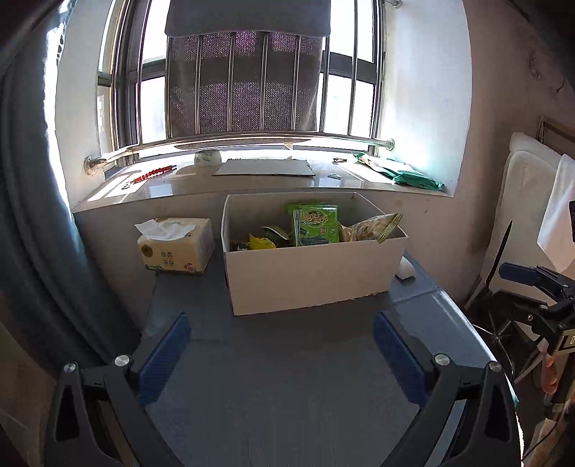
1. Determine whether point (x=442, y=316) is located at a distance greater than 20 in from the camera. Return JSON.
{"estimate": false}
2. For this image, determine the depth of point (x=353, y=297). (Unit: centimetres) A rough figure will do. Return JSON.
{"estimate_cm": 37}
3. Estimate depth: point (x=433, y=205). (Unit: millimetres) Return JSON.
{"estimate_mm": 596}
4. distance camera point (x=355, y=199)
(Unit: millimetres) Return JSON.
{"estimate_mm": 481}
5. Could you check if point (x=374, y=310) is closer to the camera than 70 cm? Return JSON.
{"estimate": true}
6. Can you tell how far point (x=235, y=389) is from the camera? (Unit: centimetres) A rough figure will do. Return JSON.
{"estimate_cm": 23}
